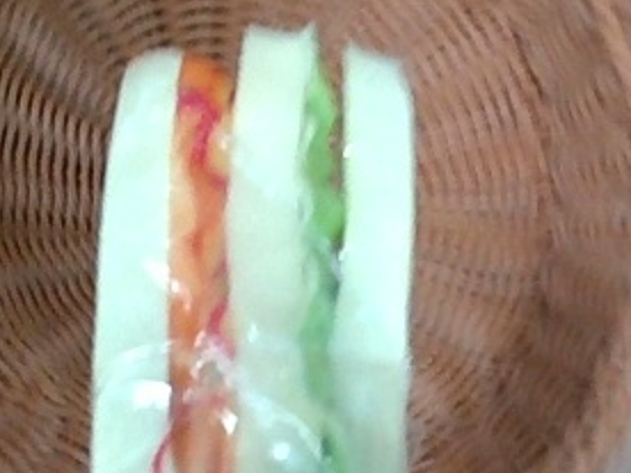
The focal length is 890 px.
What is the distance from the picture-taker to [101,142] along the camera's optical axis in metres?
0.321

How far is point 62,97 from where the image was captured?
1.054 ft

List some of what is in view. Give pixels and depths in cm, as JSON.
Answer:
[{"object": "sandwich", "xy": [248, 430], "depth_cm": 10.2}]

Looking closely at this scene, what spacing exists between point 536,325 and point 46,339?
0.177 meters

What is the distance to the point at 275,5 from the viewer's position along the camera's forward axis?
0.307 metres

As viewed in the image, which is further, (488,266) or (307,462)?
(488,266)

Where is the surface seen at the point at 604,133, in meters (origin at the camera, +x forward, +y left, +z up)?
(0.263, -0.087, 0.031)

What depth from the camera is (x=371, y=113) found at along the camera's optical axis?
0.114m

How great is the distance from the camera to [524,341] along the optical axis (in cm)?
29.7

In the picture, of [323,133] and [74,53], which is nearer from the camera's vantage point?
[323,133]

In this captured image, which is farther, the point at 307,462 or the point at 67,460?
the point at 67,460

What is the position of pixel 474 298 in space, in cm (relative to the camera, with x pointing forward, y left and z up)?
(30.6, -5.6, -2.2)

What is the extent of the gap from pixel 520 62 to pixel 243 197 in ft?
0.673

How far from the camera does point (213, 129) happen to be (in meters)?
0.111

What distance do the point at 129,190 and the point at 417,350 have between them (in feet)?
0.708

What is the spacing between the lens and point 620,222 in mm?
259

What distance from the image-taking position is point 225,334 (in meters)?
0.104

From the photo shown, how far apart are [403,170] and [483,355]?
8.12 inches
